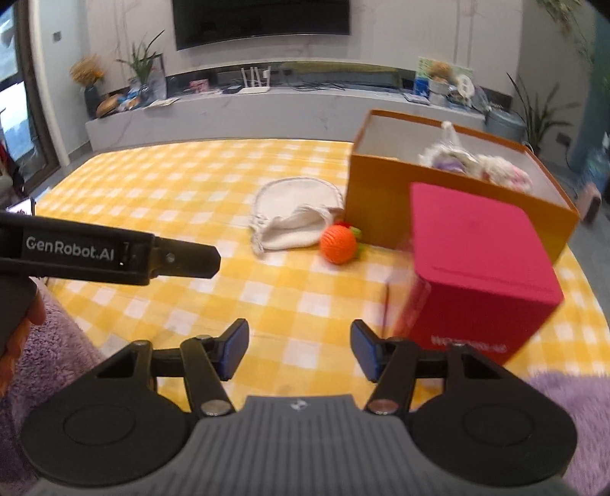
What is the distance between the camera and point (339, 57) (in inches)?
58.42

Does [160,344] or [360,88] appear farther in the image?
[360,88]

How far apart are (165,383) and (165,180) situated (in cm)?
39.7

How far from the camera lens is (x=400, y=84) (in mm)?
1539

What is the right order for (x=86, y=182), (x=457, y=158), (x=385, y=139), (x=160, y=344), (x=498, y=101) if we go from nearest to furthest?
1. (x=160, y=344)
2. (x=457, y=158)
3. (x=385, y=139)
4. (x=86, y=182)
5. (x=498, y=101)

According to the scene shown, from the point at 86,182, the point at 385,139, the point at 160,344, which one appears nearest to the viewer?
the point at 160,344

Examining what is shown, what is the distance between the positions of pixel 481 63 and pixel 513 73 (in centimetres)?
26.0

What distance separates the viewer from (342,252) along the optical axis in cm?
30.2

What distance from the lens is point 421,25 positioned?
1200 millimetres

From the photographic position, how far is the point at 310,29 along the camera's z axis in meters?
1.307

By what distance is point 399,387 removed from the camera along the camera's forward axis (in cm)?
6.6

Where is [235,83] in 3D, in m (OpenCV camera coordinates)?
(-0.471, -1.221, 1.696)

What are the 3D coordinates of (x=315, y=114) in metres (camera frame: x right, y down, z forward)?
(0.079, -0.859, 1.562)

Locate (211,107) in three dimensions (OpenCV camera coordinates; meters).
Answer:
(-0.595, -0.981, 1.622)

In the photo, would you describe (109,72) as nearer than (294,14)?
No

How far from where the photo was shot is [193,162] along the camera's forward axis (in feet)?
1.768

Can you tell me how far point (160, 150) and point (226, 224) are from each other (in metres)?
0.415

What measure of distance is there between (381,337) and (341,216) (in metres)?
0.156

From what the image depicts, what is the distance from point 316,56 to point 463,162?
169.9cm

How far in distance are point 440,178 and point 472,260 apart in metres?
0.130

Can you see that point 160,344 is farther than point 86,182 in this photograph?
No

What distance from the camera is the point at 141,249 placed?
0.345 ft

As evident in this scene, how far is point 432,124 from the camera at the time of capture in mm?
389
